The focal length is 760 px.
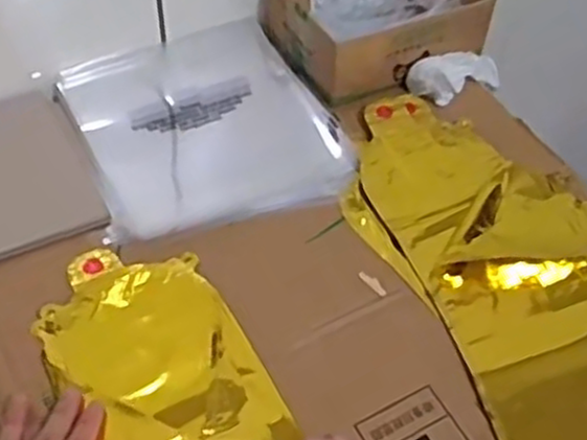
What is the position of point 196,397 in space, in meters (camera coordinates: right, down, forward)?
(-0.067, 0.124, 0.527)

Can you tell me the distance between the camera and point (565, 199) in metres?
0.67

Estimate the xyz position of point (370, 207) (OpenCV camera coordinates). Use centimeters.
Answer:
(6.7, -1.0, 65.4)

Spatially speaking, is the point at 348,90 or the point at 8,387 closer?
the point at 8,387

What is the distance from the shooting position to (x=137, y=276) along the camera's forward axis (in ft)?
1.94

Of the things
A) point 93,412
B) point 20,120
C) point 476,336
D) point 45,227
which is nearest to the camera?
point 93,412

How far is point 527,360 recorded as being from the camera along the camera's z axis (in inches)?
21.96

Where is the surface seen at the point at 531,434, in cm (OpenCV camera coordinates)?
(16.9, 15.3, 52.8)

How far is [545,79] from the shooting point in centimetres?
164.1

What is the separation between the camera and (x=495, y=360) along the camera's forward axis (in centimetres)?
55.9

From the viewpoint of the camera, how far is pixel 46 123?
698mm

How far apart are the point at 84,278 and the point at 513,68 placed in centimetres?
129.0

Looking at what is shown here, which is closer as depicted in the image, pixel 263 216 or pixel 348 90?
pixel 263 216

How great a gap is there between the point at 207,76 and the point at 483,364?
15.39 inches

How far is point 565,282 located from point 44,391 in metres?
0.41

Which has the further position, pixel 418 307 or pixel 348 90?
pixel 348 90

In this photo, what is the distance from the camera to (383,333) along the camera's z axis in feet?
1.89

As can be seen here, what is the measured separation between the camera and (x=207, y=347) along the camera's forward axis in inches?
21.80

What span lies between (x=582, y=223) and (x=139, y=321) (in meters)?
0.38

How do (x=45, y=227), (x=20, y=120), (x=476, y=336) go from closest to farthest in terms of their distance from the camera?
1. (x=476, y=336)
2. (x=45, y=227)
3. (x=20, y=120)

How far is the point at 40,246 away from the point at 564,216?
44.0 cm

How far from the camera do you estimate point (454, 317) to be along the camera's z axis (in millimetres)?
587

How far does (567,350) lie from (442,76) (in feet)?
0.97
